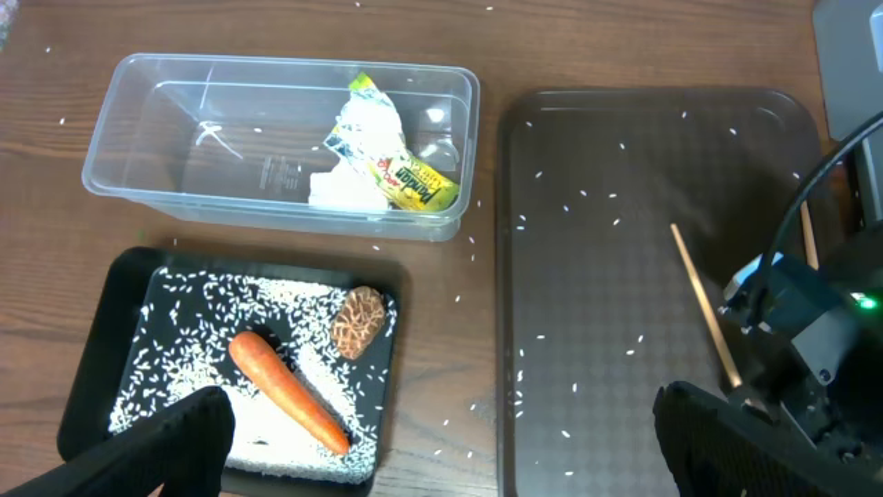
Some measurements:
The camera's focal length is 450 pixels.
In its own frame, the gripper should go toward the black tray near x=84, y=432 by 0.314 metres left and 0.242 metres down.
